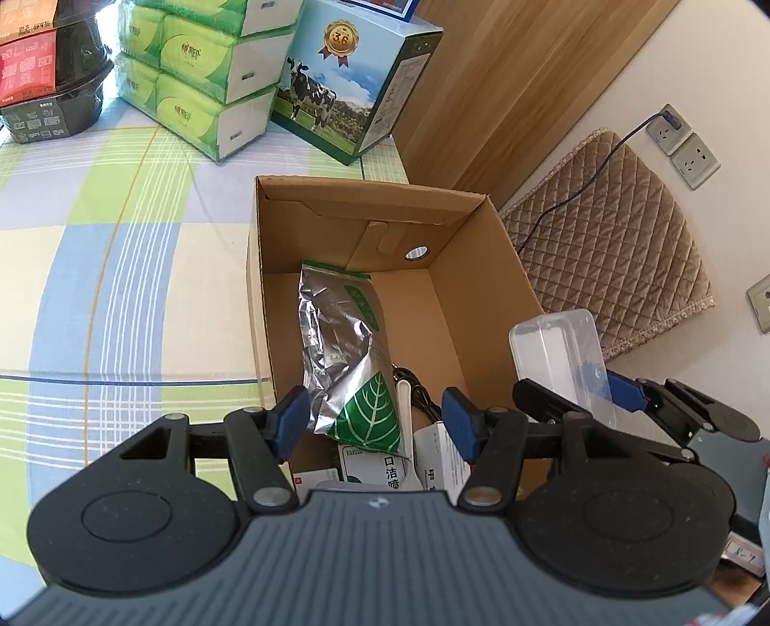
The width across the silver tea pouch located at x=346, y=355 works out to 7.0 centimeters.
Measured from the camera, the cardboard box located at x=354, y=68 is 34.6 centimeters away.
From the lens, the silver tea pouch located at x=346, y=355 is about 28.0 centimeters away.
